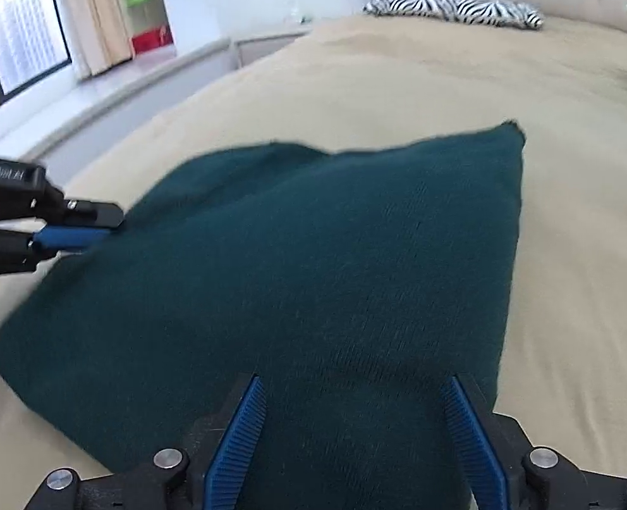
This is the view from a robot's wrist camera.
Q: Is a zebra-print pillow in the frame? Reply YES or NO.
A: YES.
